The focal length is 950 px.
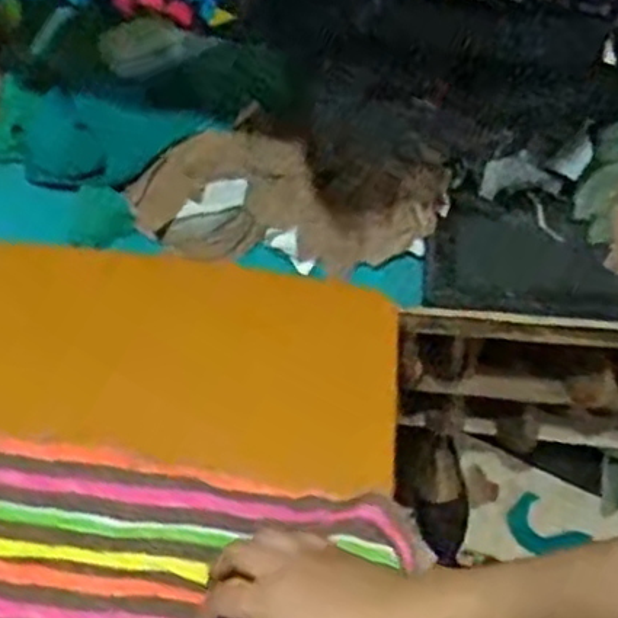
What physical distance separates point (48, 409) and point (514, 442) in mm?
651

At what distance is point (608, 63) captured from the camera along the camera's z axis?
744 mm

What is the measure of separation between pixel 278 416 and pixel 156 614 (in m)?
0.350

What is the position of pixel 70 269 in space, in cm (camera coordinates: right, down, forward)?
(-21.5, -3.6, 85.4)

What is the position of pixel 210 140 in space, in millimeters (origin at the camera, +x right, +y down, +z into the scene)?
(-101, -172, 962)

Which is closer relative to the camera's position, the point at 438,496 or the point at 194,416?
the point at 194,416

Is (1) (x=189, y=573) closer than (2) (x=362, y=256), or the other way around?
(1) (x=189, y=573)

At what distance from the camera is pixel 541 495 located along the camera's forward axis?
1.407 metres

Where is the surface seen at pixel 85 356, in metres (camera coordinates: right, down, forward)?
(-0.213, 0.045, 0.906)

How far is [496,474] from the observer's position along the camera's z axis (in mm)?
1409

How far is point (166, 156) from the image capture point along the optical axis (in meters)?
0.937

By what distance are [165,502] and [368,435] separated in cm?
31.9

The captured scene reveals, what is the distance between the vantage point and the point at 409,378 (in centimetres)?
111.0

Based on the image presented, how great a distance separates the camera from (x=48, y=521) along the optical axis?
0.632m

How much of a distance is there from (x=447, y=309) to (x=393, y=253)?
0.271 ft

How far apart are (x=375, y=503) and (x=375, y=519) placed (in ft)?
0.035

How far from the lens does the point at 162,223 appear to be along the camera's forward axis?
91.6 cm

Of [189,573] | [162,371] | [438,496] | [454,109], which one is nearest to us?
[189,573]

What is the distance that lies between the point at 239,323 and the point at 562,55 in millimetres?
359

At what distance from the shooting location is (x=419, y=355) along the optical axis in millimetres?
1067

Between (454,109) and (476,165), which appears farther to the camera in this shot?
(476,165)

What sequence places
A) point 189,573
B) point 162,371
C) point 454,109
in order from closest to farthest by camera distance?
point 189,573
point 454,109
point 162,371

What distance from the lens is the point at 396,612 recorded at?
500mm
